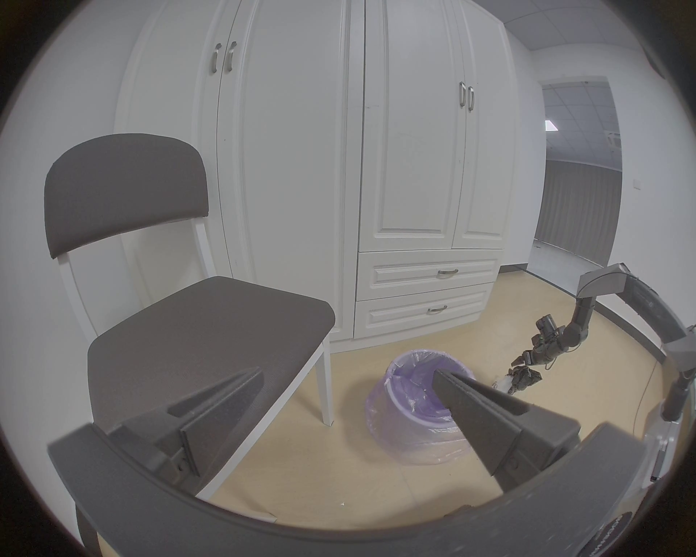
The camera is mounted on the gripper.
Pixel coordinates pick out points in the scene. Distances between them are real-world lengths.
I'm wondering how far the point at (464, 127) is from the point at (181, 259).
41.2 in
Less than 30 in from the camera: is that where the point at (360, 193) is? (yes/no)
Yes
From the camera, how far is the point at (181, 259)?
17.7 in
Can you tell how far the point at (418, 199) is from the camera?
22.6 in
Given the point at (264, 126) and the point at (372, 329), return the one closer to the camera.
The point at (264, 126)
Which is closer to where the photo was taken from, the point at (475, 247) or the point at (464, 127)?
The point at (464, 127)
